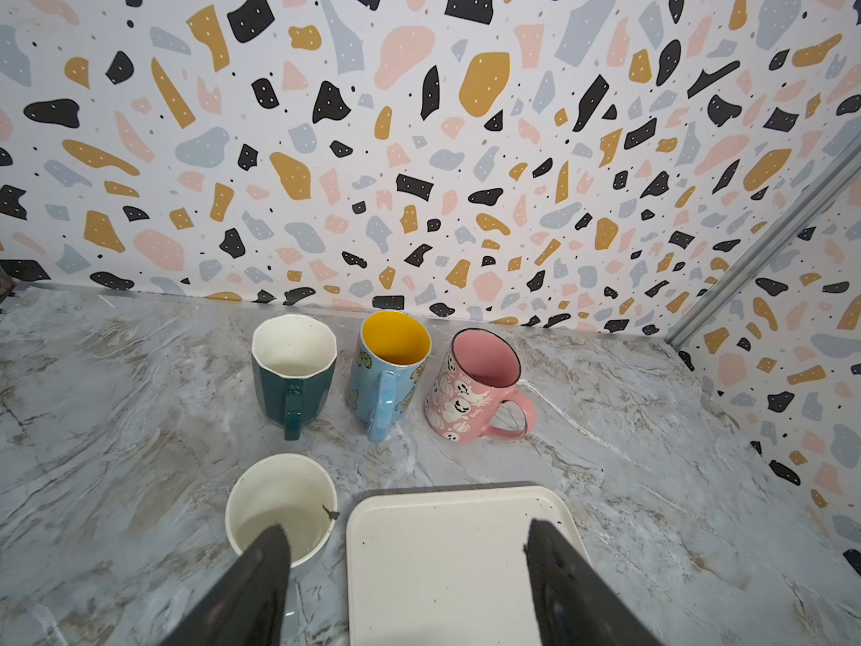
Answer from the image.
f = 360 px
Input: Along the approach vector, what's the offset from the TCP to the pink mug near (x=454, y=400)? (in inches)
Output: about 11.4 inches
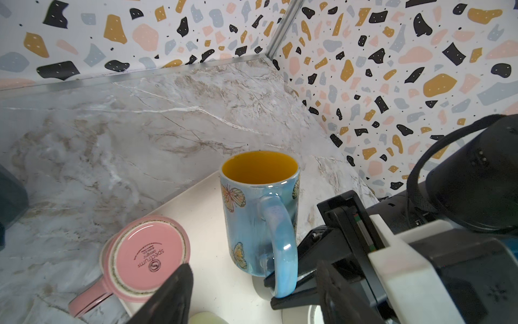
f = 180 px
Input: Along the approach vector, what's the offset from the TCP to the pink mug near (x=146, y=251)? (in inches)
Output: about 3.4 inches
